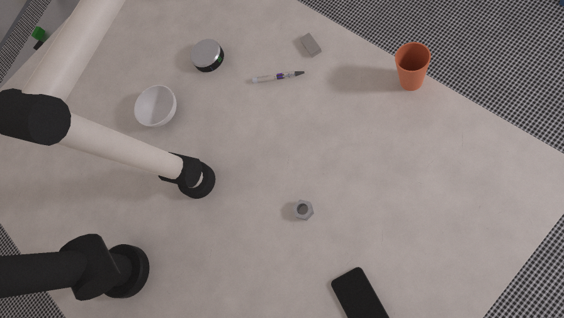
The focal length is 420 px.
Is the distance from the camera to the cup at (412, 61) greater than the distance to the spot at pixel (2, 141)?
Nope.

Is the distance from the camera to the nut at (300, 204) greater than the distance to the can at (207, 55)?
Nope.

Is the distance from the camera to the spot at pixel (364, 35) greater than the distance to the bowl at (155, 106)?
Yep.

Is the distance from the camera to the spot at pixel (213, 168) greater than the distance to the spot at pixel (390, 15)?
Nope.

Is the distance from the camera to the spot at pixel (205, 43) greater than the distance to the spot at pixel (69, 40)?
Yep.

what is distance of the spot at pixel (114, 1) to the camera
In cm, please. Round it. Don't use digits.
Sixty-two centimetres.

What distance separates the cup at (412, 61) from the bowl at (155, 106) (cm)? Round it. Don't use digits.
Sixty-five centimetres.

